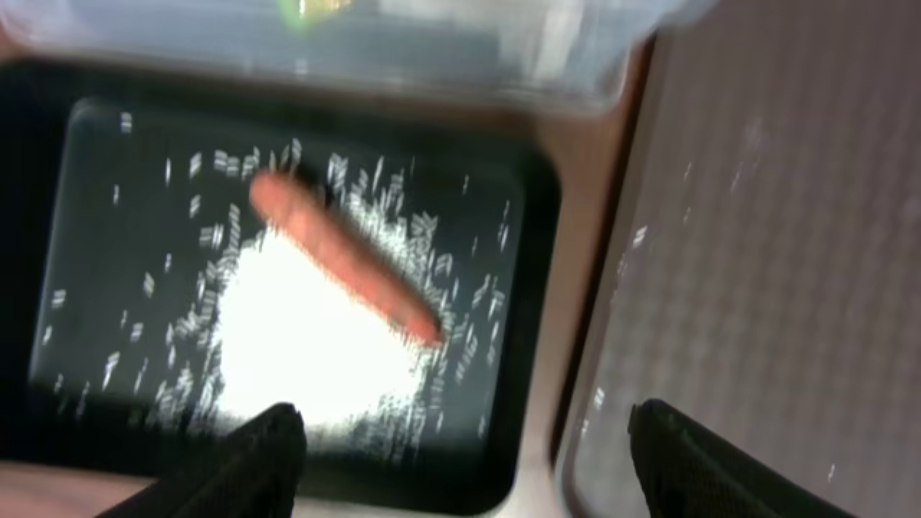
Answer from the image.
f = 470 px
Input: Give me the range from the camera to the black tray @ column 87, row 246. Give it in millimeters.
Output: approximately 245 millimeters
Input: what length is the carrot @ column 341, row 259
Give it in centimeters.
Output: approximately 12.1 centimeters
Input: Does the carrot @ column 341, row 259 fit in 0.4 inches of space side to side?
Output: no
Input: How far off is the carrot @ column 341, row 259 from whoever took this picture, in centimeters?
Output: approximately 23.0 centimeters
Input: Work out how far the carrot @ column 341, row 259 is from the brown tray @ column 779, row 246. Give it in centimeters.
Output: approximately 24.4 centimeters
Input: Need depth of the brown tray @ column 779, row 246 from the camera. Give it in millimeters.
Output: approximately 267 millimeters
